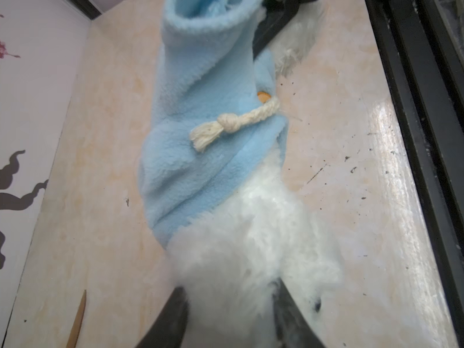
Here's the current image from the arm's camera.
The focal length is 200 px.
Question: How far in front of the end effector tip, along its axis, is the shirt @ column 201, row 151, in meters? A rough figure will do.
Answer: That'd be 0.02 meters.

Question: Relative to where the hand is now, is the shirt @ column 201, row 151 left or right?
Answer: The answer is left.

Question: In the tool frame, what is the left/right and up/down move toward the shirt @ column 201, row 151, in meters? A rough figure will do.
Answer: Go 0.01 meters left and 0.05 meters up.

